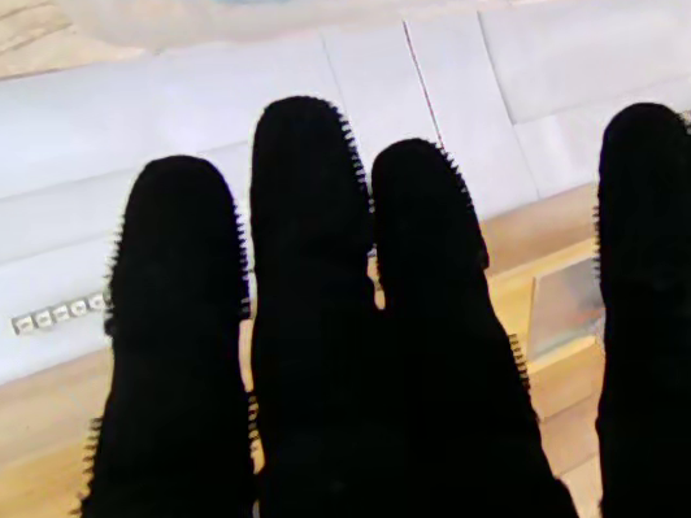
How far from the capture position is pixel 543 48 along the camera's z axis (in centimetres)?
42.4

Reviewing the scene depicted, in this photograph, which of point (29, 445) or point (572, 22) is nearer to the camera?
point (29, 445)

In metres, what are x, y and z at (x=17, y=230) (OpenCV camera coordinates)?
(-0.137, -0.014, 0.338)

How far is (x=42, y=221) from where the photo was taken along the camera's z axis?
341 millimetres

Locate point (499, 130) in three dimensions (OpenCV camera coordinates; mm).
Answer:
(92, -76, 408)

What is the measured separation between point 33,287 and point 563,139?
0.954 feet

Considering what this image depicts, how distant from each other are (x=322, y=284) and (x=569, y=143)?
363mm

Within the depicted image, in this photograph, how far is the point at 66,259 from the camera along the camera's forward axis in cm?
34.4

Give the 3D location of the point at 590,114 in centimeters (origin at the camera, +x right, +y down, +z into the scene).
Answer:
(15.7, -9.2, 42.9)

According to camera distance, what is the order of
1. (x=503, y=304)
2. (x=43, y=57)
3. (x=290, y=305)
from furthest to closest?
(x=503, y=304), (x=43, y=57), (x=290, y=305)

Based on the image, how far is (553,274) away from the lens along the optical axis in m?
0.400

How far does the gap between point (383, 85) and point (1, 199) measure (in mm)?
187

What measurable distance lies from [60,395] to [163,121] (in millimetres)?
129

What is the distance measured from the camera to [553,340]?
1.278 ft

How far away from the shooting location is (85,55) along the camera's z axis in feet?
1.052

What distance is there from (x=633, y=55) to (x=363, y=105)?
19.9 cm

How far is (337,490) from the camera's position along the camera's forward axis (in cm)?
8.3

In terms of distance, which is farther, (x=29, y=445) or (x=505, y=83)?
(x=505, y=83)

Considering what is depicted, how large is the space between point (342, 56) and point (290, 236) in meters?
0.303

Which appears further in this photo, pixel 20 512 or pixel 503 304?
pixel 503 304

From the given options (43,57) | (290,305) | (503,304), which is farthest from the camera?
(503,304)

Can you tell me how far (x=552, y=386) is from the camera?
383 mm

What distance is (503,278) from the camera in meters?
0.392
